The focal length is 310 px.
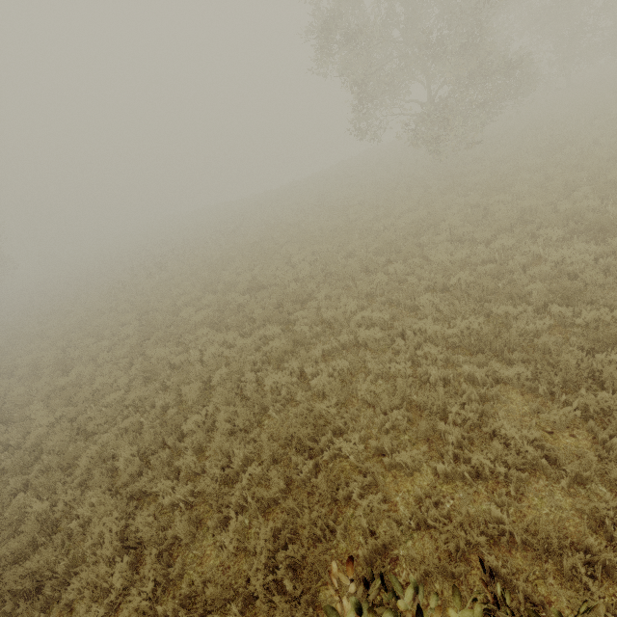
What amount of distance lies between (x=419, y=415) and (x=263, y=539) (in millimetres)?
3228

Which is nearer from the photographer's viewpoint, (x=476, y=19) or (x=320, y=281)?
(x=320, y=281)

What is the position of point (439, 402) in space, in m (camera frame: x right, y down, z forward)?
(2.15, 1.54, 5.07)

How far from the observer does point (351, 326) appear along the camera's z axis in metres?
7.75

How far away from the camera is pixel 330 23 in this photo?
14.2 metres

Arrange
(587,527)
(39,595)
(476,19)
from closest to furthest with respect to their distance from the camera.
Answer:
(587,527), (39,595), (476,19)

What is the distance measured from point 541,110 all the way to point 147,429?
30344mm

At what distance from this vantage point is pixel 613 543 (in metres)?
3.32

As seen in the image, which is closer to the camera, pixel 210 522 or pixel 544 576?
pixel 544 576

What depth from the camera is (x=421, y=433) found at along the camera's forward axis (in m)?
5.02

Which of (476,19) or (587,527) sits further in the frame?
(476,19)

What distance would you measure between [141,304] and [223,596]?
13807 millimetres

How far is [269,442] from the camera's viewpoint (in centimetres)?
571

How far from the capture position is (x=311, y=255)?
13.9 m

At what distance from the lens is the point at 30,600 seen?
5.17 m

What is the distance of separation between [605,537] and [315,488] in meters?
3.47

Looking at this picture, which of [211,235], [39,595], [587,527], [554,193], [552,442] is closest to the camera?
[587,527]

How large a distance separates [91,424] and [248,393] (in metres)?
4.42

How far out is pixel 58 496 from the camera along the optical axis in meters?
6.17

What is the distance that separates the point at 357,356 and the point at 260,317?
12.1 feet

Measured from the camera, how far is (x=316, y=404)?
5816 mm

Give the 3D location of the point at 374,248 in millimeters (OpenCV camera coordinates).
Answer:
(2452, -2237, 11453)

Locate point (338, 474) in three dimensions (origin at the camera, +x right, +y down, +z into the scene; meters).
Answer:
(0.51, 2.80, 5.19)
